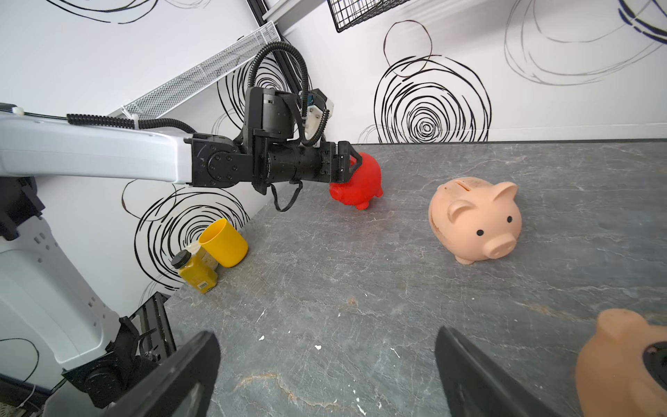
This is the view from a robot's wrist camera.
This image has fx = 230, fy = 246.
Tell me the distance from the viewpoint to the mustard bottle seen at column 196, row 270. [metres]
0.540 m
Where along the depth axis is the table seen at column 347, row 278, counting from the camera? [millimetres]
421 mm
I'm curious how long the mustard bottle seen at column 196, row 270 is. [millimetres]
110 mm
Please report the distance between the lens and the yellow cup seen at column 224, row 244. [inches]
22.2 in
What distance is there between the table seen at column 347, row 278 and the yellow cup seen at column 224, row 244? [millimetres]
321 mm
